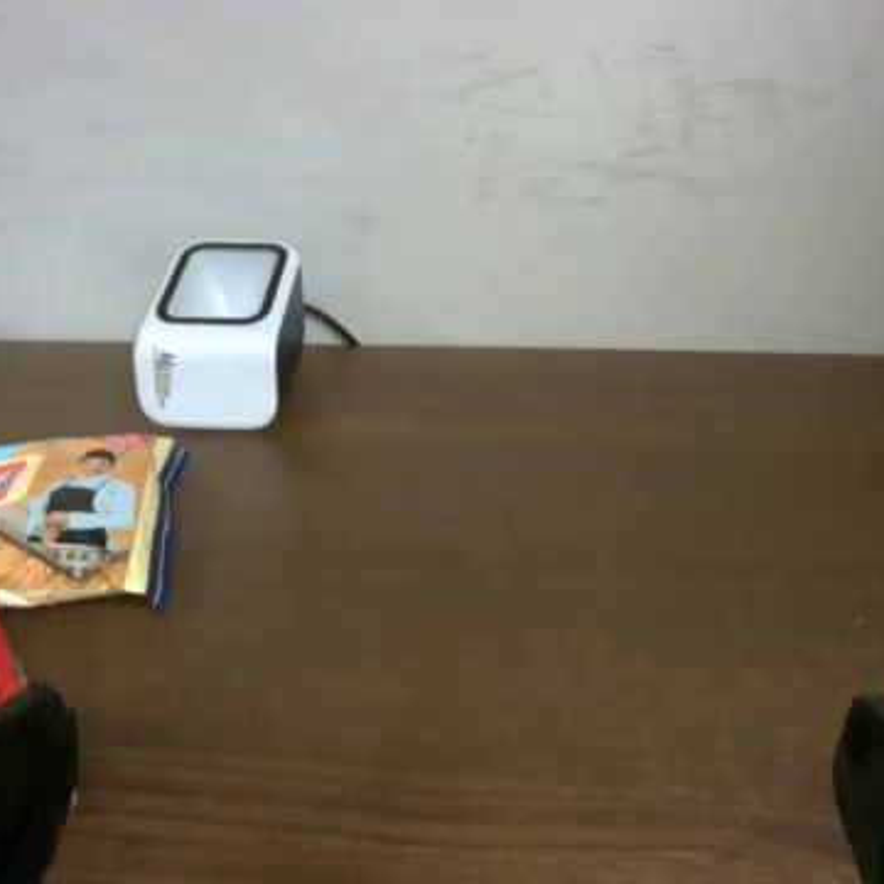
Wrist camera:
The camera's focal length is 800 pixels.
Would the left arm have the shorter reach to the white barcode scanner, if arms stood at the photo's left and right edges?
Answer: Yes.
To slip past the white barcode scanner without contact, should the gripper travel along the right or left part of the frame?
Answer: Right.
